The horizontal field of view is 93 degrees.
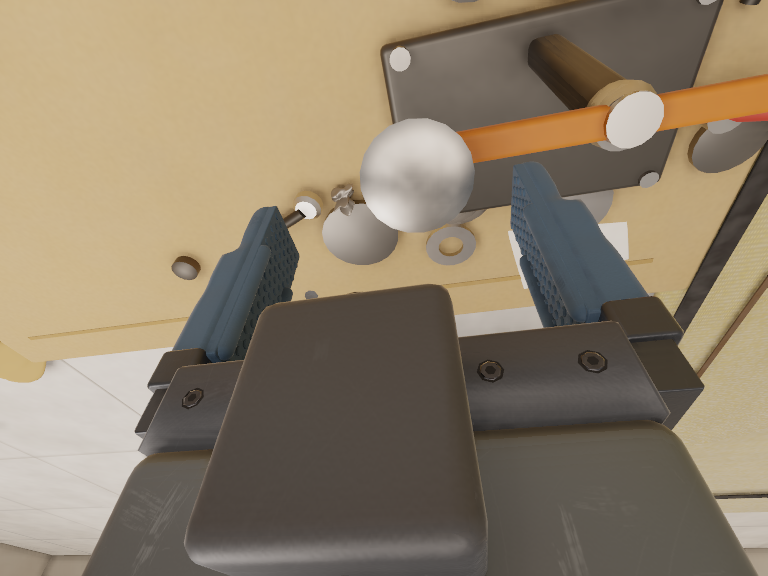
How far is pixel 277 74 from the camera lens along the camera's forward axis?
30.0 centimetres

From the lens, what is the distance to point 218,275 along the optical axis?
123 mm

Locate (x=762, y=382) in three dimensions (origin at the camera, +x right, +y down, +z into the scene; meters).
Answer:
(0.706, 0.176, 0.684)

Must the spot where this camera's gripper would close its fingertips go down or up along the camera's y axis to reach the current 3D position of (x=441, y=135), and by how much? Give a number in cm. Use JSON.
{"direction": "up", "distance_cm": 2.8}

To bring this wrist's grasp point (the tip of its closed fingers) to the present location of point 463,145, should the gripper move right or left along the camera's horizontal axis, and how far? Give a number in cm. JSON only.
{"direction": "right", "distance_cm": 2.7}

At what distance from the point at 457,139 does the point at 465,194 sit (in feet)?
0.074

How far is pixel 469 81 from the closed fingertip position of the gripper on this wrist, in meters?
0.198

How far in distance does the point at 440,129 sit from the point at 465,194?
0.093 ft

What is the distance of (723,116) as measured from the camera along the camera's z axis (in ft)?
0.545

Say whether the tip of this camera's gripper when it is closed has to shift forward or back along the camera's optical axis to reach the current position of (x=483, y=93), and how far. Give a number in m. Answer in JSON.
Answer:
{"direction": "forward", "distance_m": 0.139}

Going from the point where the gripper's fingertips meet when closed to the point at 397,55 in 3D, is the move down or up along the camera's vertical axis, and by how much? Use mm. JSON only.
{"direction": "up", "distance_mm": 143}

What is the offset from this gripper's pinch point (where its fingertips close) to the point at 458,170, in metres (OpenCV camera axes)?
(0.025, -0.017, -0.007)

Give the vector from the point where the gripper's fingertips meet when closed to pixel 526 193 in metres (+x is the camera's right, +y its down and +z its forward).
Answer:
(0.044, -0.001, -0.030)

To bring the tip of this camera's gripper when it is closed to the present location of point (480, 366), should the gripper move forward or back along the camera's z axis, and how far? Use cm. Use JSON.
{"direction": "back", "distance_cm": 8.6}

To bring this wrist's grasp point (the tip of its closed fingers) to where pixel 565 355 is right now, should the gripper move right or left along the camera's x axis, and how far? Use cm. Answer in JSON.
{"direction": "right", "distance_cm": 2.8}

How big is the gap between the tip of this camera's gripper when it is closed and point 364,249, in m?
0.260

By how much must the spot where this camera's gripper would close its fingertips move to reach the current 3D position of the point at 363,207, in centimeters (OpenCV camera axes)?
(-2.6, -5.2, 22.2)

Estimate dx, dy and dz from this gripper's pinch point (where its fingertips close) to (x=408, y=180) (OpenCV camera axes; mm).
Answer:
(5, -14, -3)

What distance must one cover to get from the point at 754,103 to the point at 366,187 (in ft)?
0.577

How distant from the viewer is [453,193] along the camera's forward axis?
0.504 feet
